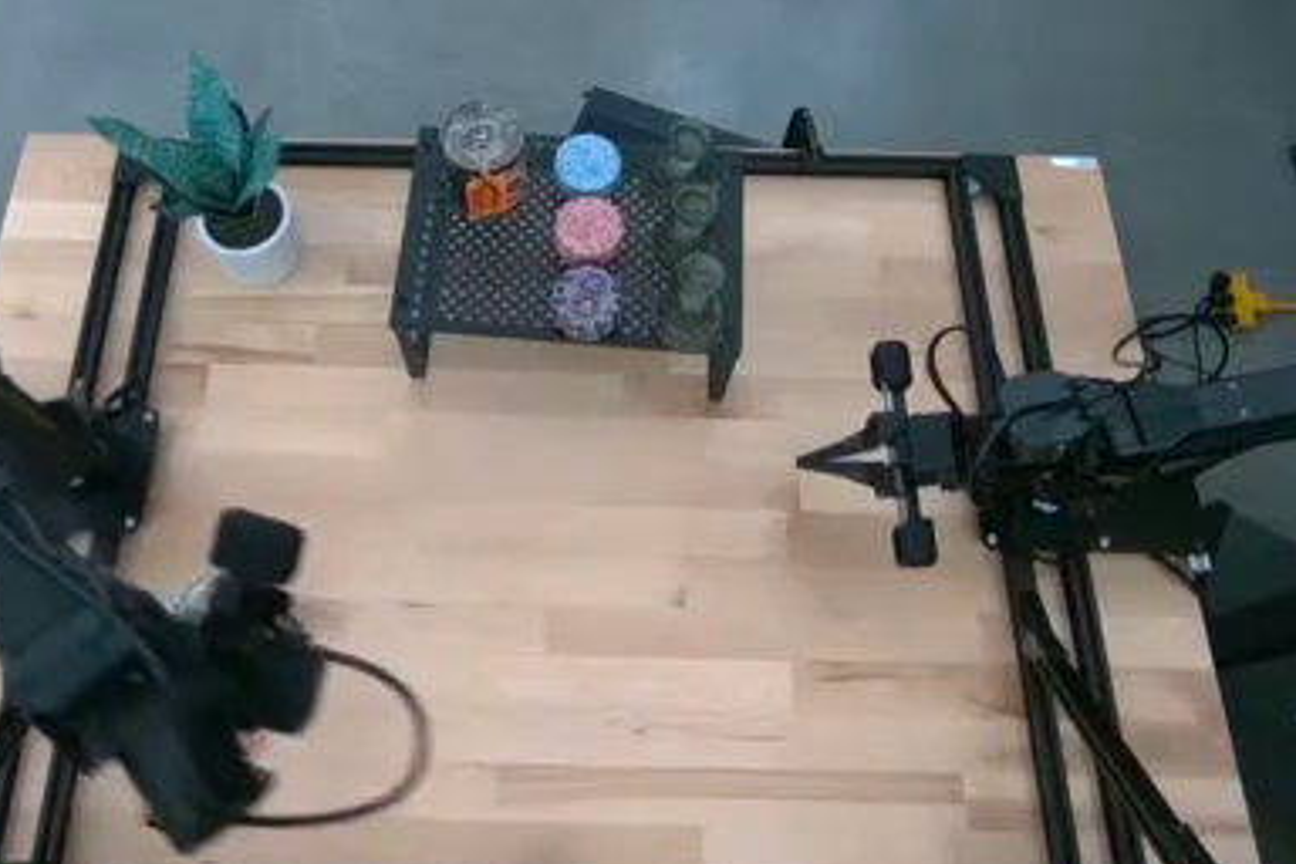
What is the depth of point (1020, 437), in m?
0.811
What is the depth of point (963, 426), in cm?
87.2
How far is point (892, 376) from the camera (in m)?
0.893
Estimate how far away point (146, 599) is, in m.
0.570
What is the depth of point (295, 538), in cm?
71.1
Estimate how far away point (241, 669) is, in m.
0.665
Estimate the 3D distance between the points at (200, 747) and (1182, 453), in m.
0.807
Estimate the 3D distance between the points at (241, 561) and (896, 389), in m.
0.550
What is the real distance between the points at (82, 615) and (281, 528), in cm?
17.6
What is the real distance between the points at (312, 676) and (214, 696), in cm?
6.0
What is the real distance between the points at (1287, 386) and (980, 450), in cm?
24.1
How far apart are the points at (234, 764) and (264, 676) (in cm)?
8.1
